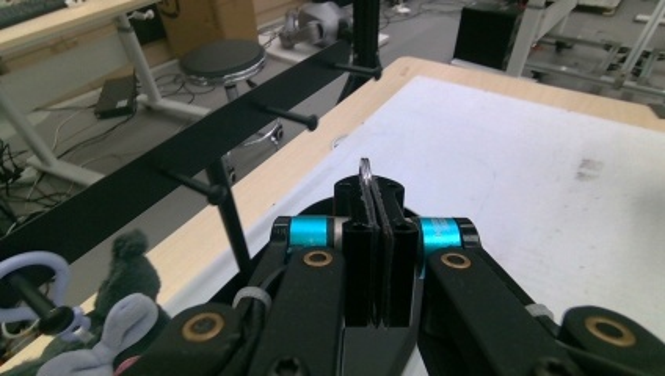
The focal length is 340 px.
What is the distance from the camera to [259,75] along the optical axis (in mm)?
2144

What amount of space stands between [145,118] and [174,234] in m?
1.689

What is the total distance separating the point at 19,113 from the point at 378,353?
1629 millimetres

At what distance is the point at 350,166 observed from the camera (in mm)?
443

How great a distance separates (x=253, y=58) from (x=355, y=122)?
31.96 inches

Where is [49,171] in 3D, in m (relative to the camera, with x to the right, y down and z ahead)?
(-1.184, -0.068, 1.409)

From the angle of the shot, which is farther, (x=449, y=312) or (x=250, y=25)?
(x=250, y=25)

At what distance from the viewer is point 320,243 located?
8.6 cm

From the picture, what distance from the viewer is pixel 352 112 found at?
576 millimetres

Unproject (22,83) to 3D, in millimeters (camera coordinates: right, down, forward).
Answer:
(-1178, -396, 1284)

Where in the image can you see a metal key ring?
(364, 173)

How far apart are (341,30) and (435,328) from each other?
7.872ft

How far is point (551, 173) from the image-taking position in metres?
0.418

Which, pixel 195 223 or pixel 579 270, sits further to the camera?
pixel 195 223

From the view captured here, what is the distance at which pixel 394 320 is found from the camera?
84mm

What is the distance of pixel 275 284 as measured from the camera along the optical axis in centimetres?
7.3

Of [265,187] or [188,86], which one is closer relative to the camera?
[265,187]

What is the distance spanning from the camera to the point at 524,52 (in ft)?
6.001
